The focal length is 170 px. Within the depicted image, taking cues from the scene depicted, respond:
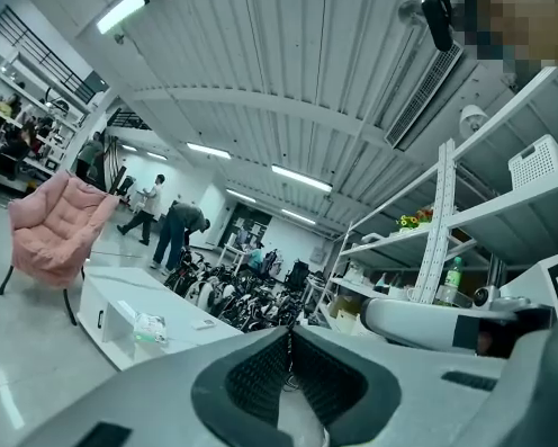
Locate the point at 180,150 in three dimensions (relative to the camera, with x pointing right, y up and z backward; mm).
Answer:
(-2937, 2241, -4632)

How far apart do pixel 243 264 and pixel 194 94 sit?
12.222 feet

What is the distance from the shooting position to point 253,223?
5.325 meters

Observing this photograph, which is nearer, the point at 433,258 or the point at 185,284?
the point at 433,258

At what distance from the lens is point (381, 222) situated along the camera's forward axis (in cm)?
181.3

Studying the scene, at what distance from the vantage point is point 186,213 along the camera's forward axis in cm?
243.6

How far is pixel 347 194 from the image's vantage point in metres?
3.727

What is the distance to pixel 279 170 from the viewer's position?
324.9cm

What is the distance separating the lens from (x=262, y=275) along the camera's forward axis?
4.172 meters

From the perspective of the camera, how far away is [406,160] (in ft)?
6.546

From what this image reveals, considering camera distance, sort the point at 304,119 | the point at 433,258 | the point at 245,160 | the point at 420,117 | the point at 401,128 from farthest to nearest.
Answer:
1. the point at 245,160
2. the point at 304,119
3. the point at 401,128
4. the point at 420,117
5. the point at 433,258

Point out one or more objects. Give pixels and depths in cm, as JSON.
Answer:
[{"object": "book", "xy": [147, 327], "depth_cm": 58.9}]

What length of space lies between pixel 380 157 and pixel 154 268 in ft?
12.577

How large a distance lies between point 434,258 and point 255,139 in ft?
11.243

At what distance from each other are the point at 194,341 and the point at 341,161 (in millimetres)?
3061

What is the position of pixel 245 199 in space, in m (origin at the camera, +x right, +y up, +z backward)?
(-1.059, 0.764, -5.430)

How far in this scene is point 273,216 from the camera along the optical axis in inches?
212.79

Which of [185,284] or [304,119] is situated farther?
[304,119]
